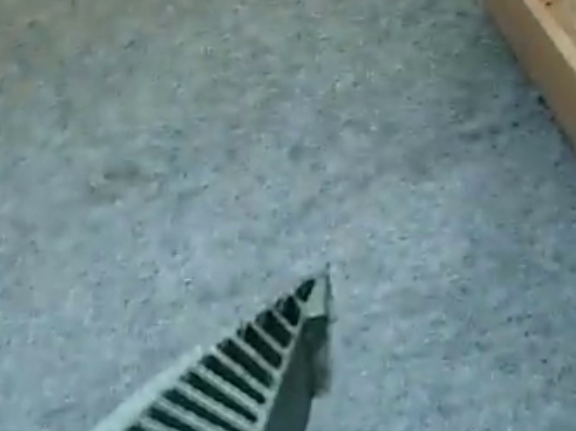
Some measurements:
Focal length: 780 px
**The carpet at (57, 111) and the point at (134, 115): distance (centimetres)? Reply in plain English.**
Measured in 3D, the distance from the carpet at (57, 111) to the point at (134, 115) is 3.6 cm.

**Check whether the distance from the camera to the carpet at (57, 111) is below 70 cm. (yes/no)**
yes

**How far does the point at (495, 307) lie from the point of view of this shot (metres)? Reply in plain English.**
The camera is separated from the point at (495, 307) by 0.236 m.

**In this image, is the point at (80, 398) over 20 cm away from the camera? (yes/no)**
yes

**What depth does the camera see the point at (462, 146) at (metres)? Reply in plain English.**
The distance between the lens and the point at (462, 146) is 0.273 m.

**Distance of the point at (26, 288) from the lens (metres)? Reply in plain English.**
From the lens, the point at (26, 288) is about 0.287 m away.

